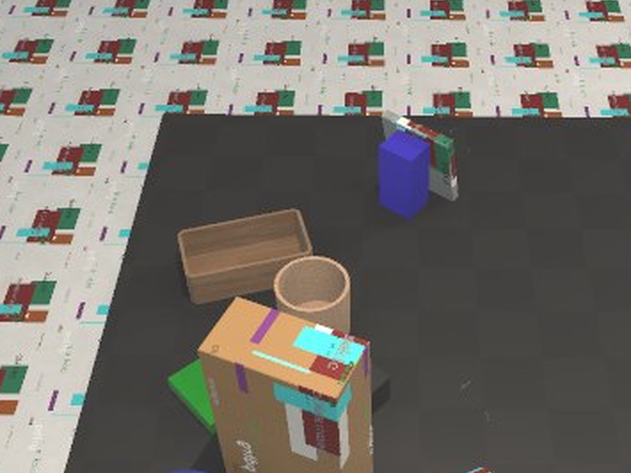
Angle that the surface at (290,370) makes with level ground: 1 degree
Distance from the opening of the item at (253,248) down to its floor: 35 mm
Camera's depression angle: 44 degrees
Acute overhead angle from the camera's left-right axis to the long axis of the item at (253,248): 13 degrees
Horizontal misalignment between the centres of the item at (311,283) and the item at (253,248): 107 mm
